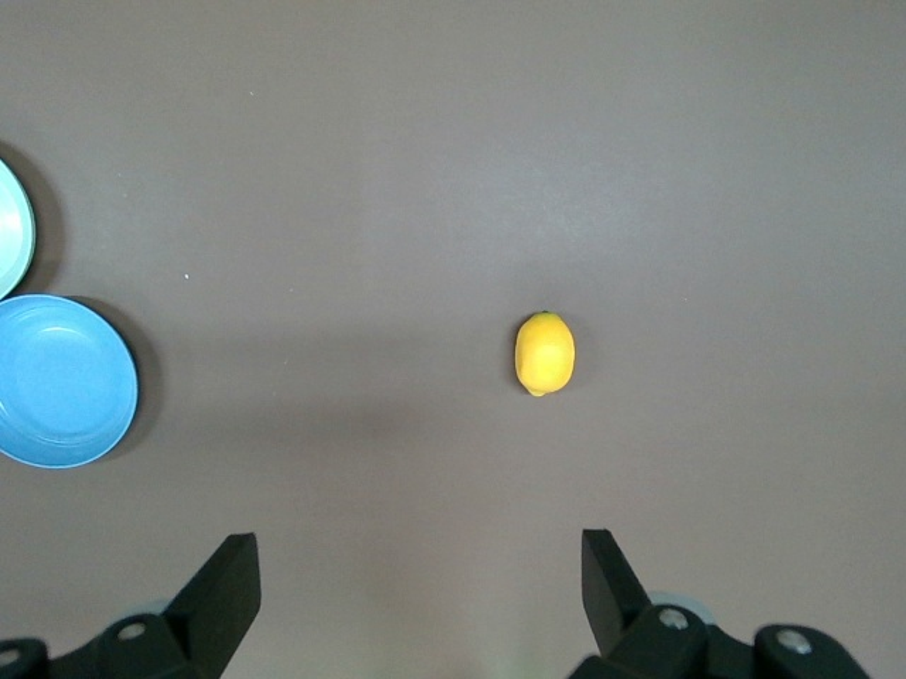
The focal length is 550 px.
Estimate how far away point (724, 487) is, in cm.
64.7
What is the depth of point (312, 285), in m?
0.608
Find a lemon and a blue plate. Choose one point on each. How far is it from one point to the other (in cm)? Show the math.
Lemon: pixel (545, 347), depth ≈ 56.6 cm
Blue plate: pixel (67, 368), depth ≈ 61.4 cm
Difference across the image ≈ 53.3 cm
Depth difference = 61.4 − 56.6 = 4.8 cm
Distance = √(difference across the image² + depth difference²) = √(53.3² + 4.8²) = 53.5 cm
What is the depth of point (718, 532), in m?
0.656
